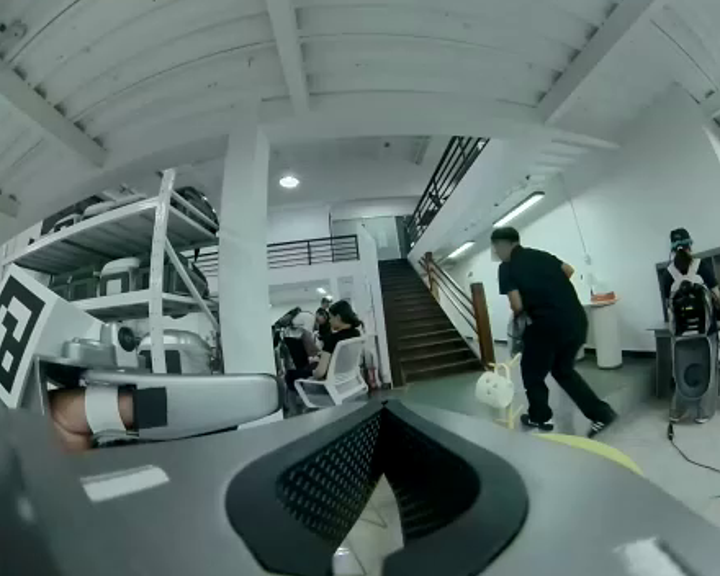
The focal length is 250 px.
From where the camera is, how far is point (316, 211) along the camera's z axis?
7.760m

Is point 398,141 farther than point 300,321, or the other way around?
point 398,141

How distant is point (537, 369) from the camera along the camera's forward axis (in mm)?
1354

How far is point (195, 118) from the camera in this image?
1459 millimetres

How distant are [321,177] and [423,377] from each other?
247.14 inches

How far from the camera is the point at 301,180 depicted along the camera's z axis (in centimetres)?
703.0

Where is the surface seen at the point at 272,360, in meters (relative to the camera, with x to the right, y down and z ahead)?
(-0.556, 0.458, 1.502)

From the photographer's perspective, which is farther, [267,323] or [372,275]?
[372,275]

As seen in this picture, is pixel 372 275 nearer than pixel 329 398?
No

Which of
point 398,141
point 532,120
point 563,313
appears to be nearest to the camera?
point 563,313

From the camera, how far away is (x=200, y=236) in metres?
1.393

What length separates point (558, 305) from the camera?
1.235m

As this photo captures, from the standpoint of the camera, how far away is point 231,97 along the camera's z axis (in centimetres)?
138.3

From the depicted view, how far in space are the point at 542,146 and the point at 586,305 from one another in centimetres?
182.8

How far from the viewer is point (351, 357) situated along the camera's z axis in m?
1.976

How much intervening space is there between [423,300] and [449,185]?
2.218 metres

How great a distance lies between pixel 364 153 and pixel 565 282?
6.384 m

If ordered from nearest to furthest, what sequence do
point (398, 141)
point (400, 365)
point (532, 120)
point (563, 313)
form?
point (563, 313) < point (532, 120) < point (400, 365) < point (398, 141)

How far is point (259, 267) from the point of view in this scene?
1.464 m

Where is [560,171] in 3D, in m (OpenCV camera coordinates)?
(2.749, -1.641, 2.562)

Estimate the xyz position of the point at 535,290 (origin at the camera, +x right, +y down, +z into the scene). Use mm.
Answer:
(1106, 20, 1325)

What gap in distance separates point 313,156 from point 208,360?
252.18 inches

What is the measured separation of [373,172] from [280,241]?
360.7 centimetres
